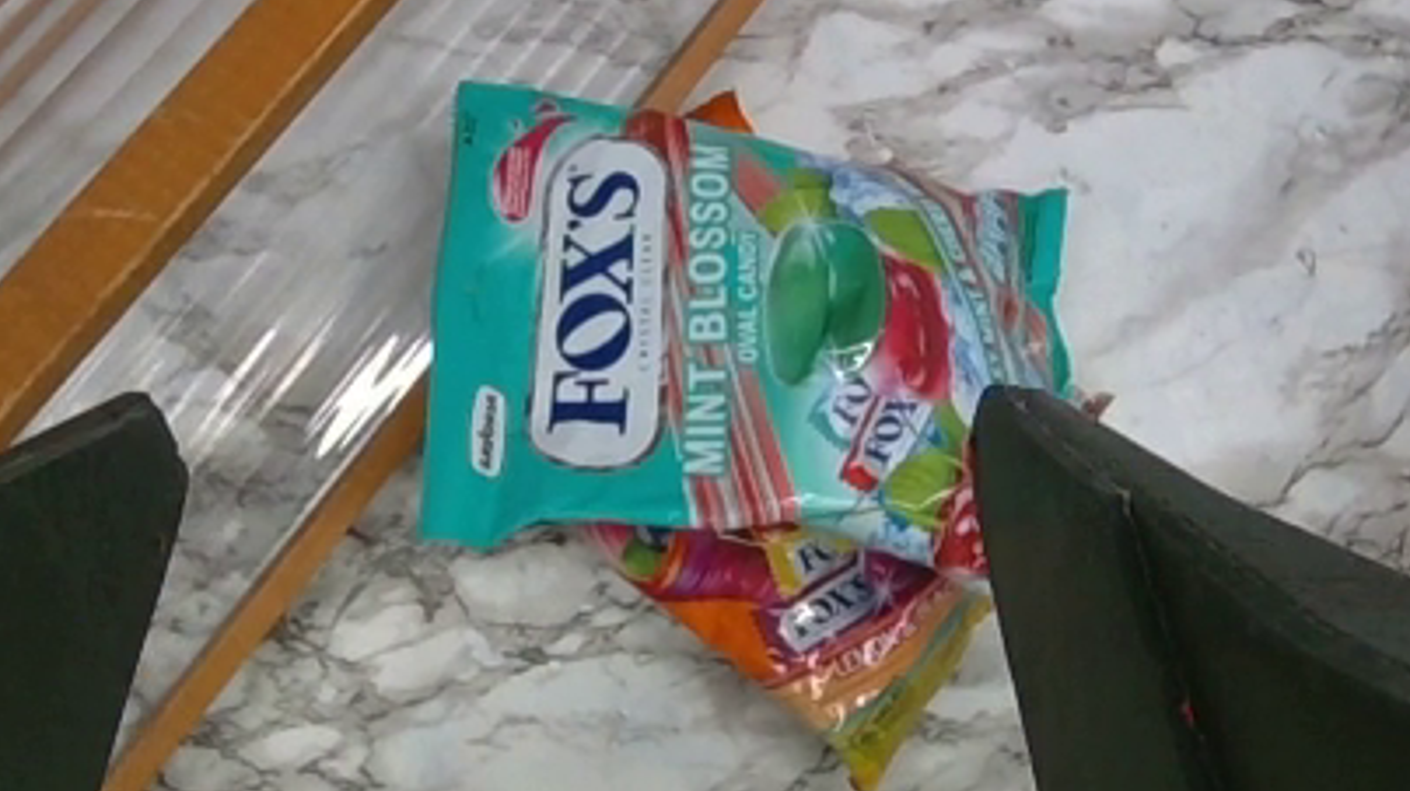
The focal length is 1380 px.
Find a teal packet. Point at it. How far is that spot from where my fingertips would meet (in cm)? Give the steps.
Where the fingertips would meet: pixel (572, 420), depth ≈ 14.9 cm
Teal packet: pixel (708, 327), depth ≈ 34.8 cm
Forward = object depth − fingertip depth = 34.8 − 14.9 = 19.9 cm
Right of the fingertips ≈ 2.5 cm
Down from the fingertips ≈ 0.1 cm
Straight-line distance = √(forward² + right² + down²) = √(19.9² + 2.5² + 0.1²) = 20.1 cm
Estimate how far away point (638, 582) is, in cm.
37.5
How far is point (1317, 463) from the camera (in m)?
0.417
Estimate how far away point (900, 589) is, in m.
0.360
